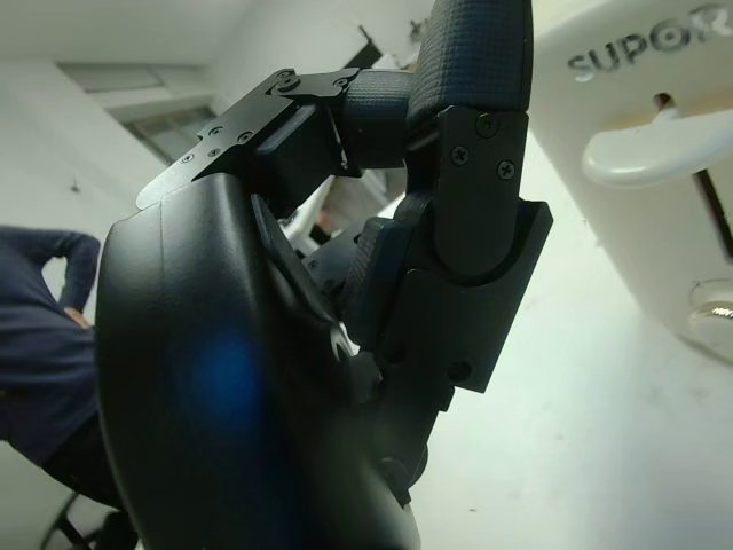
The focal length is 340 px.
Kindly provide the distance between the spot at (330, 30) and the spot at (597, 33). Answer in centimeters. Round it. 344
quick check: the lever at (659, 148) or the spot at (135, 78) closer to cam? lever at (659, 148)
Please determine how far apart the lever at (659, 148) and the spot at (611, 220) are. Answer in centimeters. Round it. 6
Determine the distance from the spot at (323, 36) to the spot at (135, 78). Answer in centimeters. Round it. 157
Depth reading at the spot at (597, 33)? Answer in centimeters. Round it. 8
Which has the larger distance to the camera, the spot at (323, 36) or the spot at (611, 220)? spot at (323, 36)
